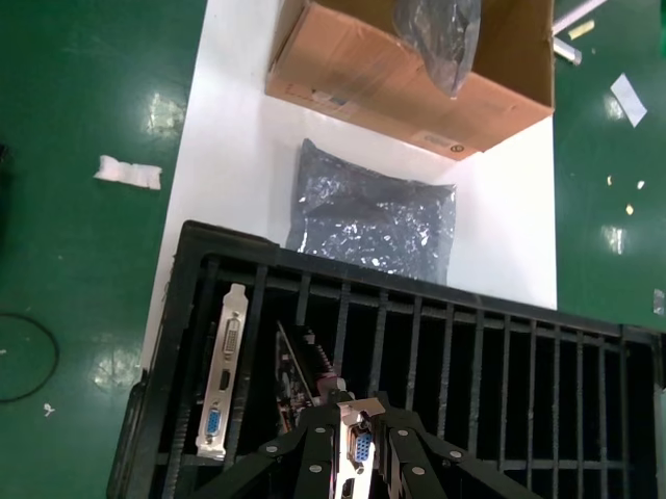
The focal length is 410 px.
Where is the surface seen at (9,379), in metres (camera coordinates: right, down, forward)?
(-0.707, 0.278, 0.877)

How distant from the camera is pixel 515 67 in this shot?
539 millimetres

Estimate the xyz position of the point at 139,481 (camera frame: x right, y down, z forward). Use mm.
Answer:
(-128, 150, 263)

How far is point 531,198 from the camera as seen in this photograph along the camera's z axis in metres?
0.67

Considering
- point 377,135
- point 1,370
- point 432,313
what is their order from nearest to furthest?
1. point 432,313
2. point 377,135
3. point 1,370

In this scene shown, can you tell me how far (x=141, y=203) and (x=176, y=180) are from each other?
672 mm

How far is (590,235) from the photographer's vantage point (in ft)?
6.11

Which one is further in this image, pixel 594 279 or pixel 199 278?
pixel 594 279

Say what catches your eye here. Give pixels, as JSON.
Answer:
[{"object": "blue port", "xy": [360, 450]}]

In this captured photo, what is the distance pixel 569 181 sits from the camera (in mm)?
1862

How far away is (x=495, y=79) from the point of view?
1.881 feet

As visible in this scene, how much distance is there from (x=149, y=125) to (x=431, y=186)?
33.24 inches

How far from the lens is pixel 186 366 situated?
1.004 feet

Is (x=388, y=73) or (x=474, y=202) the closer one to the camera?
(x=388, y=73)

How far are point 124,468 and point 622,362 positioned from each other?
21.51 inches

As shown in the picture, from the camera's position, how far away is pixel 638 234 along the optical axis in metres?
2.01

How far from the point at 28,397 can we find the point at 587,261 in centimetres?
206.8

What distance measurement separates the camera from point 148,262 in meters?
1.02
